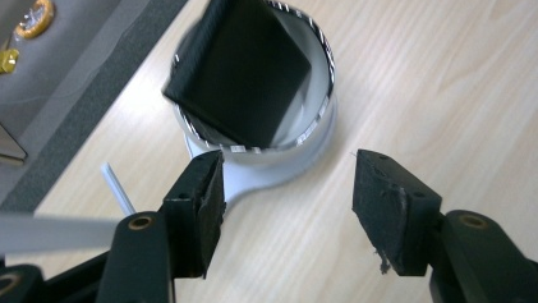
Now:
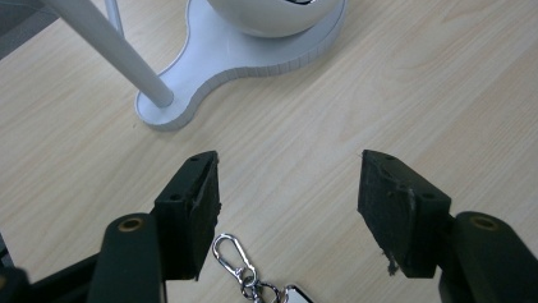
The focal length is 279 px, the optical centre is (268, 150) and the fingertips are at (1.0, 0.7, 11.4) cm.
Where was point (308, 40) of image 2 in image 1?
[308, 148]
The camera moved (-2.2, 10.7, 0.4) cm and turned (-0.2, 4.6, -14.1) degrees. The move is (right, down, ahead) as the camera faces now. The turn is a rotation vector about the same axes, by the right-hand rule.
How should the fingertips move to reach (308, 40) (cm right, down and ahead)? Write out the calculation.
Match in image 1: (308, 148)
Lens distortion: small
Corrected for the turn = (308, 148) rotated by (0.2, -4.6, 14.1) degrees = (285, 154)
Shift in y = 154 - 40 = 114 px
Pixels from centre = 154 - 150 = 4 px
Depth = (focal length * move down - pixels from centre * move ahead) / shift = (279 * 10.7 - 4 * 0.4) / 114 = (2985.3 - 1.6) / 114 = 2983.7 / 114 = 26.2 cm
Right of the camera = (x - centre x) * depth / focal length = (308 - 268) * 26.2 / 279 = 3.8 cm
Down from the camera = (y - centre y) * depth / focal length = (40 - 150) * 26.2 / 279 = -10.3 cm
Offset = (right, down, depth) - fingertips = (3.8, -10.3, 26.2) - (1.0, 0.7, 11.4) = (2.8, -11.0, 14.8) cm
Between the fingers? no
